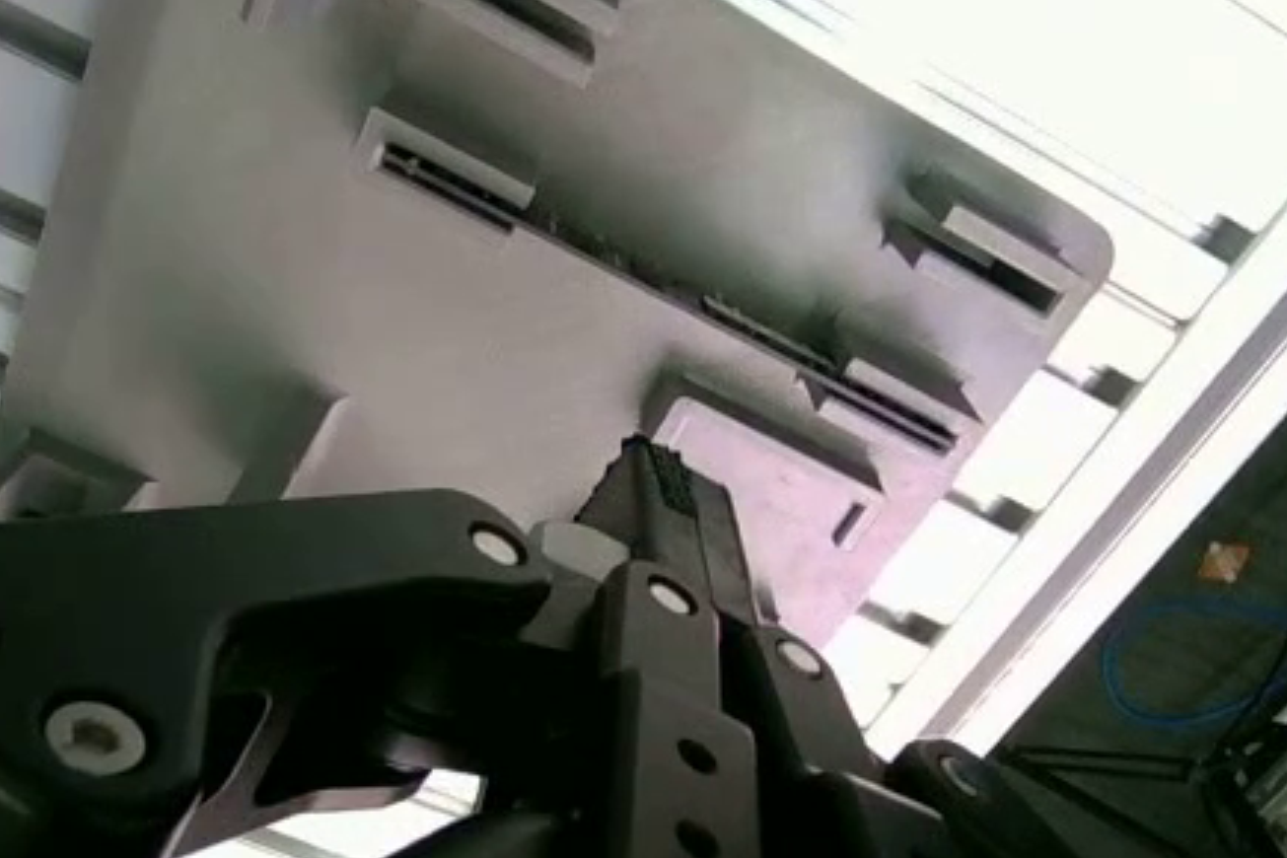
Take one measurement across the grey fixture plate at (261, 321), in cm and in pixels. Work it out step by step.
Actual size ≈ 22.0 cm
Edge pixels: (75, 127), (1025, 379)
Size in the image = sqrt((1025 - 75)^2 + (379 - 127)^2) = 983 px
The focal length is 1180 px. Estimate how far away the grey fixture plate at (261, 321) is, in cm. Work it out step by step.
Depth = focal length * actual size / size in the image = 1180 * 22.0 / 983 = 26.4 cm
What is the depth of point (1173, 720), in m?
1.333
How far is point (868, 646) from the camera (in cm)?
32.3
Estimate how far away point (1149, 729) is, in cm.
134.4
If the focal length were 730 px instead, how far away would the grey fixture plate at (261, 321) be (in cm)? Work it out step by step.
Depth = focal length * actual size / size in the image = 730 * 22.0 / 983 = 16.3 cm
